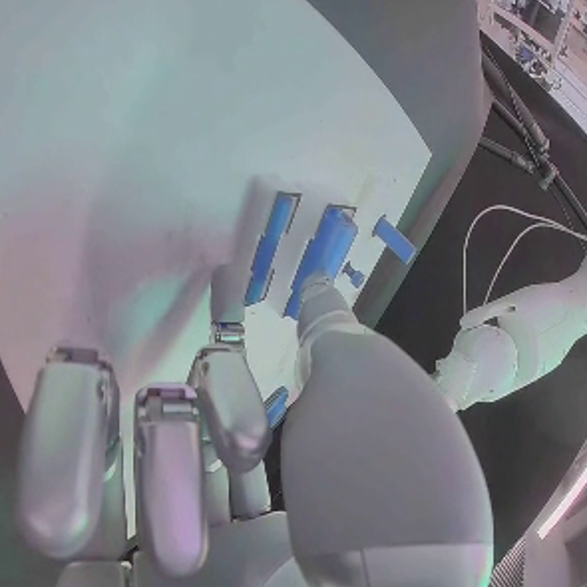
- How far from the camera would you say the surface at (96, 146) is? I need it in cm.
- 6.1 cm
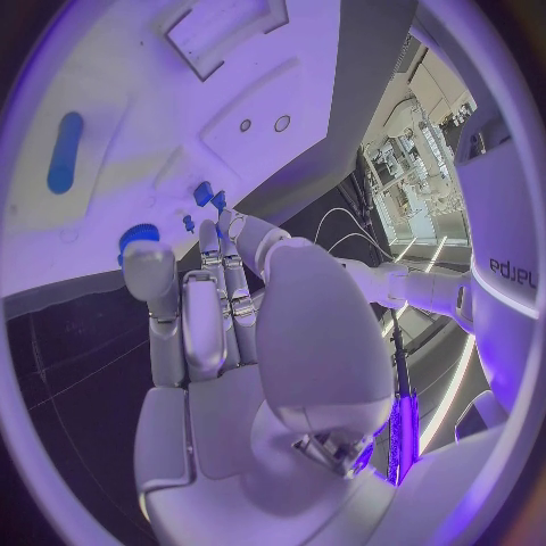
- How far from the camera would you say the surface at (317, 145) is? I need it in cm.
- 24.6 cm
